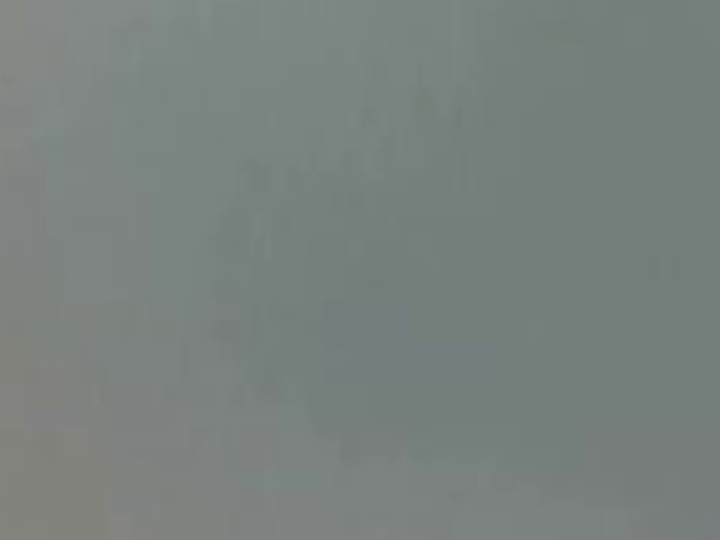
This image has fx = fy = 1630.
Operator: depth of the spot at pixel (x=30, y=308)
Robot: It's roughly 15.4 cm from the lens.
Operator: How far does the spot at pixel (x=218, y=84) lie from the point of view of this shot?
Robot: 15.6 cm or so.
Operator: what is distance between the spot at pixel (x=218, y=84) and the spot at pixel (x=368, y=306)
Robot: Estimated: 2.6 cm.
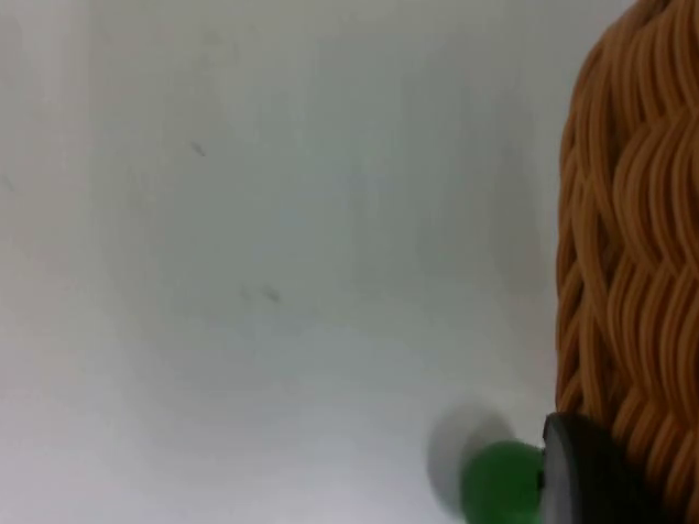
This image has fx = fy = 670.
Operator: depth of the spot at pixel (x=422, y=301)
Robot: It's roughly 27.6 cm from the lens.
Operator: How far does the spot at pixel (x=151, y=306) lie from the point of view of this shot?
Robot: 24.4 cm or so.
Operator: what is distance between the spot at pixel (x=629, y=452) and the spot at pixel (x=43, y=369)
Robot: Estimated: 19.7 cm.
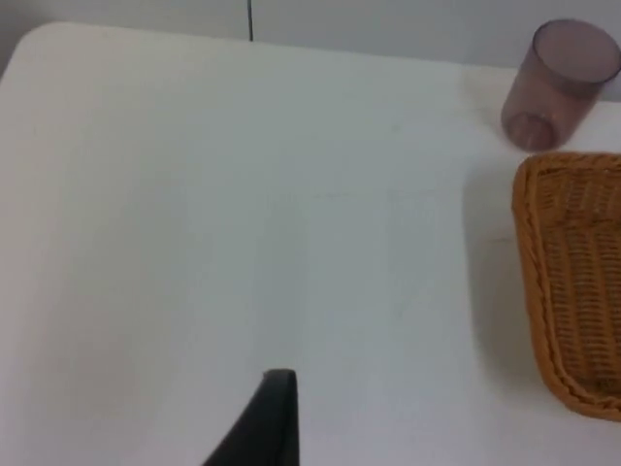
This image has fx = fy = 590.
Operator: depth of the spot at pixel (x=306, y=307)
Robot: It's roughly 44.3 cm from the lens.
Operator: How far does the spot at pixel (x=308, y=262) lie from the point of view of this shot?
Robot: 46.1 cm or so.
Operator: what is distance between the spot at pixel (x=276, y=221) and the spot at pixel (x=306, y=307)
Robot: Estimated: 7.8 cm.
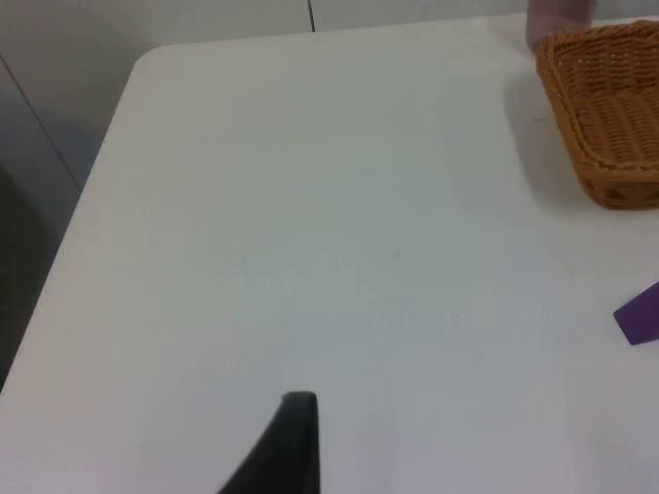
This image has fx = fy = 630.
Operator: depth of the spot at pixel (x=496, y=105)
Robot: It's roughly 63.0 cm from the lens.
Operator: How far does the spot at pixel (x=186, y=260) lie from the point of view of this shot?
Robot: 53.4 cm or so.
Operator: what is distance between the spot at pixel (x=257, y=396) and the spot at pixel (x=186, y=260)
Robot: Estimated: 15.0 cm.
